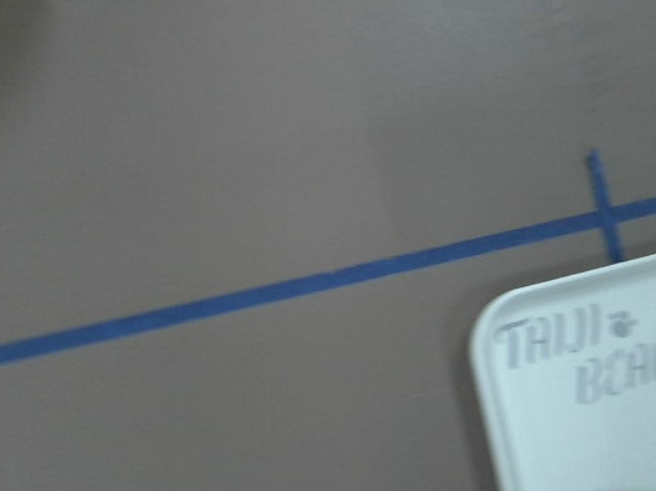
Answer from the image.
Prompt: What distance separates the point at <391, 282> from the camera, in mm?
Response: Depth: 319 millimeters.

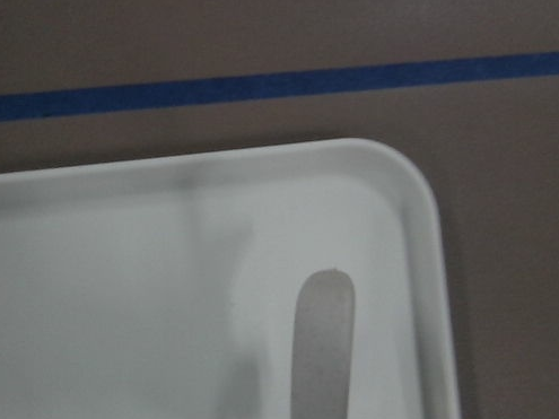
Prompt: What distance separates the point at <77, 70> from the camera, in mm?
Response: Depth: 197 millimeters.

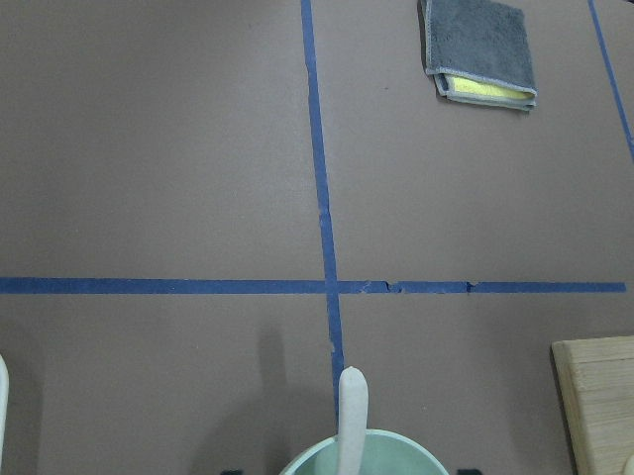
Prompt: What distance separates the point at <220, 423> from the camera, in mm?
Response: Depth: 291 millimeters.

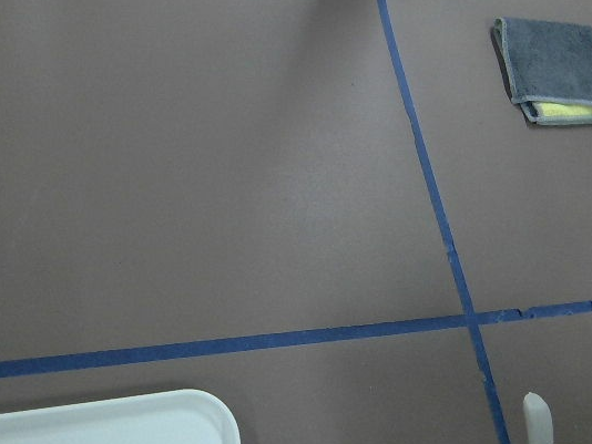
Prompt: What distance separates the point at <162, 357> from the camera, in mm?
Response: Depth: 337 millimeters.

